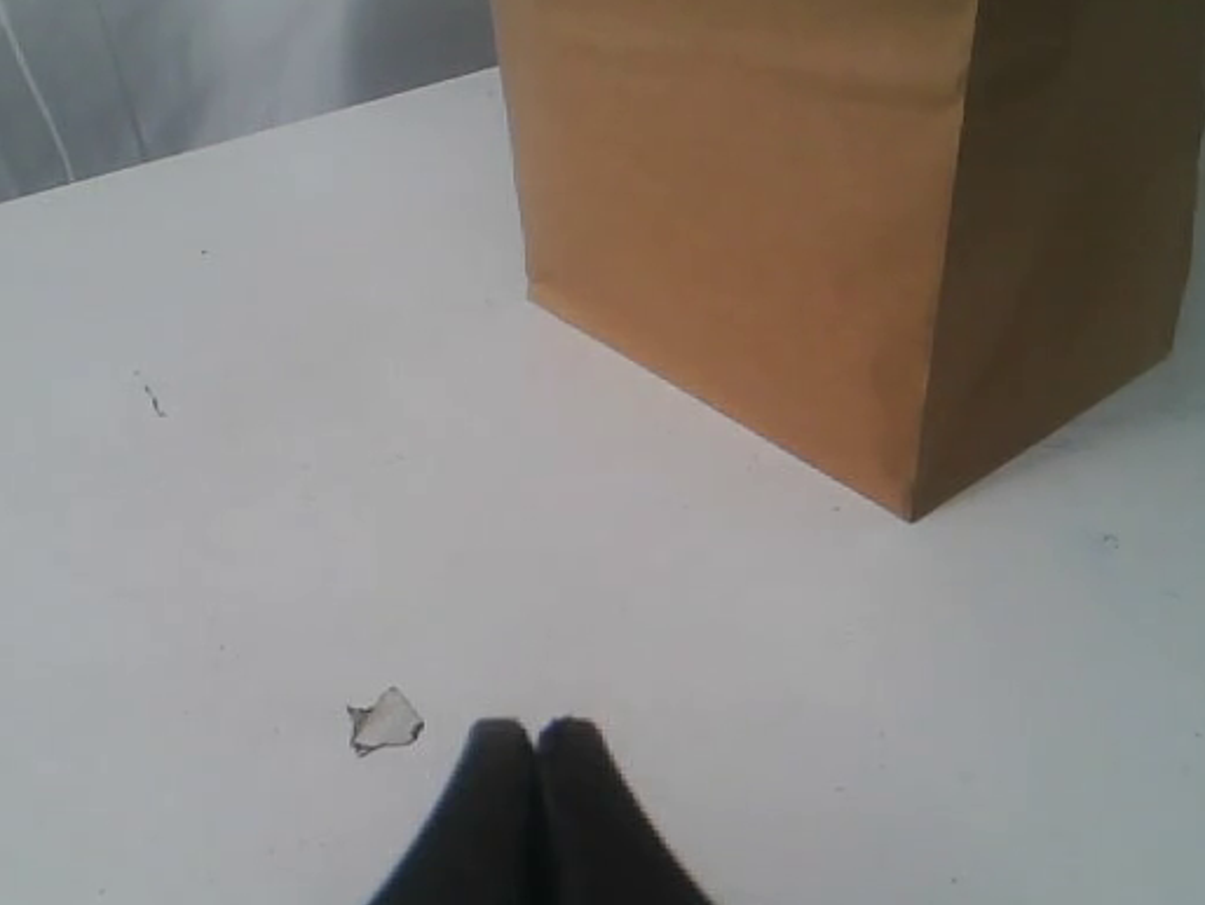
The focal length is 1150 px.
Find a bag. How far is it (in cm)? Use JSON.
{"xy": [826, 200], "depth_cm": 32.5}
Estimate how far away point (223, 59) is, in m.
0.753
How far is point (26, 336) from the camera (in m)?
0.536
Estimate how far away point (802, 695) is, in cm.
31.3
